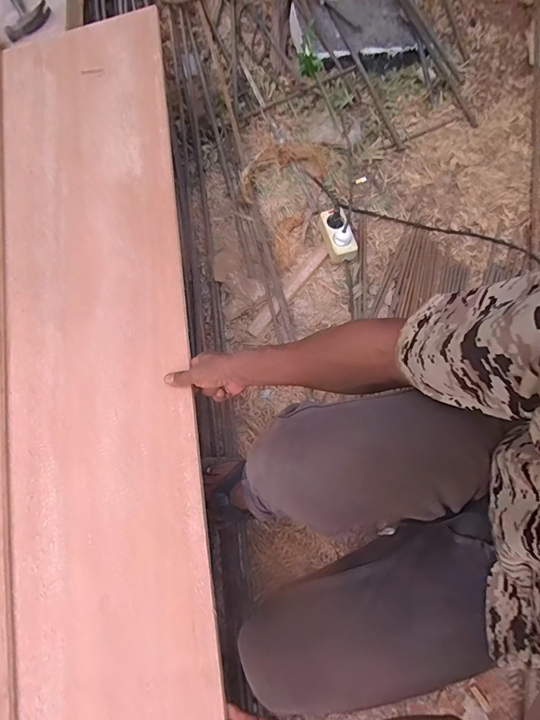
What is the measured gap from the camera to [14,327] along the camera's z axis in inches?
27.04

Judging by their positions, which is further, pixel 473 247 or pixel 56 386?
pixel 473 247

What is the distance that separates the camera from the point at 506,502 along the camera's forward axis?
1.028 ft

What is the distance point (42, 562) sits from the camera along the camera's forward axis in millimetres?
565

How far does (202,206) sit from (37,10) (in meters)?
0.60

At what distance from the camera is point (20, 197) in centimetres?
75.8

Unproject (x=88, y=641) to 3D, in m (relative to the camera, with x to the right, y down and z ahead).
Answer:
(-0.246, 0.380, 0.527)

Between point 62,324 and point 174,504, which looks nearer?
point 174,504

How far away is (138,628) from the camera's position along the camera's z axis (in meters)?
0.53

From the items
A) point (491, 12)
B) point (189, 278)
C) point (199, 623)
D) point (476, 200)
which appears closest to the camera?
point (199, 623)

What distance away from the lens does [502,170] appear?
0.96m

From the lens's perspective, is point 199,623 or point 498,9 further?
point 498,9

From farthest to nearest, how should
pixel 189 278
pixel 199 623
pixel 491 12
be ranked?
pixel 491 12 > pixel 189 278 > pixel 199 623

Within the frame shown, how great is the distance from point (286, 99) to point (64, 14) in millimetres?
567

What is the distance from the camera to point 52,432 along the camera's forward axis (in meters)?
0.62

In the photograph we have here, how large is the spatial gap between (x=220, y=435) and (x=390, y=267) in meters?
0.53

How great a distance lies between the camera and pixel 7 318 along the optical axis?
27.35 inches

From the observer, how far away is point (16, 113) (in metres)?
0.84

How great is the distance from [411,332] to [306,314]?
0.49 metres

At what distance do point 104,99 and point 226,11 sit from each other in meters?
0.60

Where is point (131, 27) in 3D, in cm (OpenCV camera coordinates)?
(-29.8, -71.6, 83.8)

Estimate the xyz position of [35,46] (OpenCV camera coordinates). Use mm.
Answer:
(-531, -710, 884)

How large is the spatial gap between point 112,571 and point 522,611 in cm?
50.5
